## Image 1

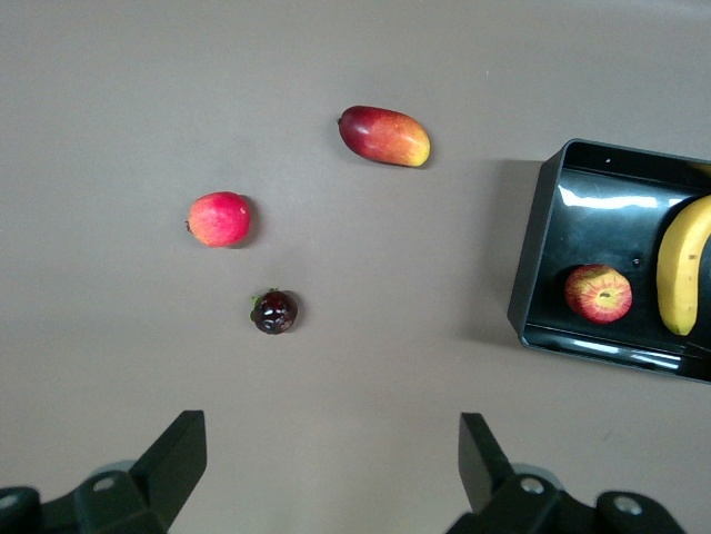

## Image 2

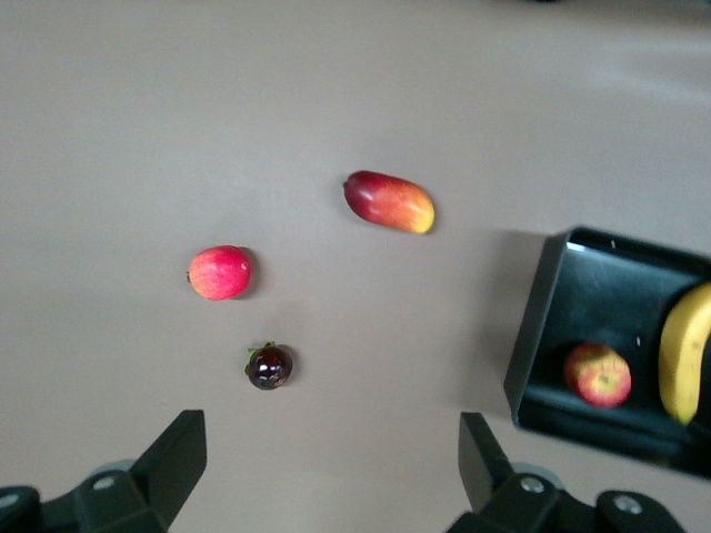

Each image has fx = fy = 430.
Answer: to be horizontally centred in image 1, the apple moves left.
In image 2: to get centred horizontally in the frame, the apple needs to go left.
